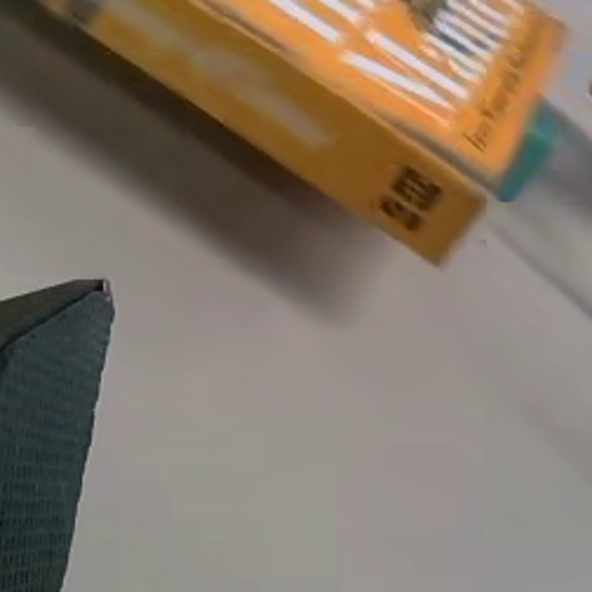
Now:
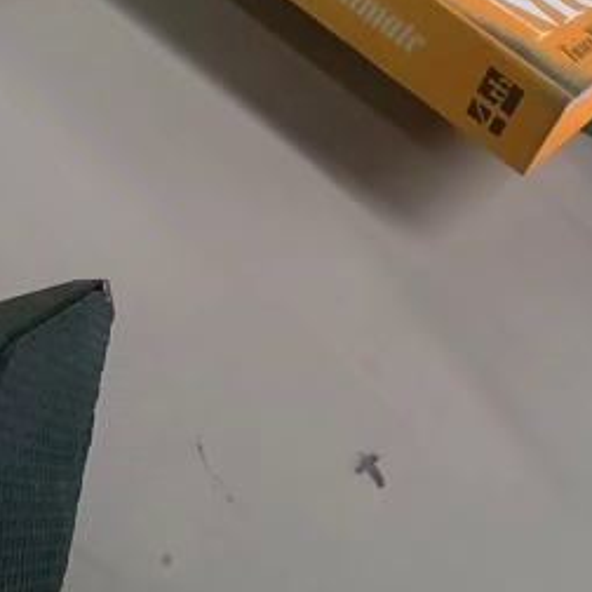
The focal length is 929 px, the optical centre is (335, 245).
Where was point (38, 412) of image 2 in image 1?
on the gripper
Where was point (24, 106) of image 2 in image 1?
out of view
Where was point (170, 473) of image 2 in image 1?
out of view
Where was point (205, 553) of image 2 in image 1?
out of view
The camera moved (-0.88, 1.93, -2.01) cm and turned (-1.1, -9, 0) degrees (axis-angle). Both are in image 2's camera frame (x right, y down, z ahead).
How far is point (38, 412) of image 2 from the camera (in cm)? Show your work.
In image 1: it moves with the camera, so can't triangulate
Depth ≈ 8.1 cm
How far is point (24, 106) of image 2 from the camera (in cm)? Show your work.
In image 1: out of view, so can't triangulate
Depth ≈ 24.6 cm
